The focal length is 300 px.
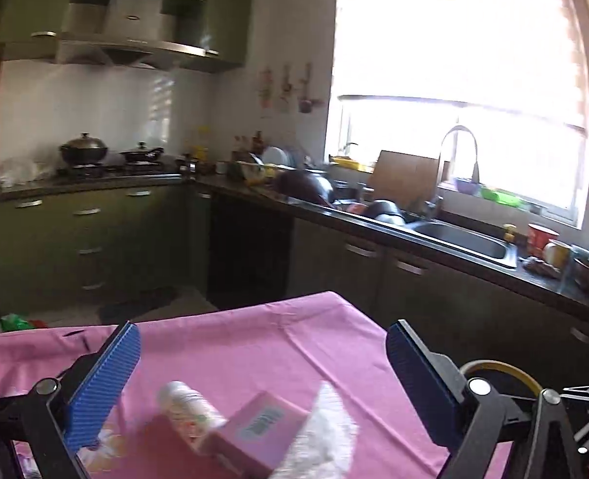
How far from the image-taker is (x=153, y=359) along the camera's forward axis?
0.346 metres

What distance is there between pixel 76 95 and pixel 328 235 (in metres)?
1.816

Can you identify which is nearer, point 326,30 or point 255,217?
point 255,217

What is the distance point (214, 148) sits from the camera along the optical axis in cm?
218.7

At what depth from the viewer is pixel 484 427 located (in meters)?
0.051

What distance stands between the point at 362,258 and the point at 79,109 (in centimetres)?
191.0

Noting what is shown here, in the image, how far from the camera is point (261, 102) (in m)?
1.919

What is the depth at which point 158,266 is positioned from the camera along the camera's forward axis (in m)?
1.691

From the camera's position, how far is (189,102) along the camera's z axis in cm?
202.8

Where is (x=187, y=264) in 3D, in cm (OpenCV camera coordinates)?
(-68.6, 16.2, 184.0)

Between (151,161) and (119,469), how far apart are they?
1.844m

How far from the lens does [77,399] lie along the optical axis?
5.4 centimetres

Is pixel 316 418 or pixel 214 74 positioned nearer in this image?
pixel 316 418

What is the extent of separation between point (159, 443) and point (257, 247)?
3.626 feet

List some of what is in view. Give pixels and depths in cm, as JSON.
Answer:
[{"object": "pink tablecloth", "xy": [246, 360], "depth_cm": 38.3}]

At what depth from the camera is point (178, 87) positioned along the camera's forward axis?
1.930 meters

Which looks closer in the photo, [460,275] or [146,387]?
[146,387]

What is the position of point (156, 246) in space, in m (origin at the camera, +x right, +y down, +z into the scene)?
(-0.818, 0.042, 1.648)
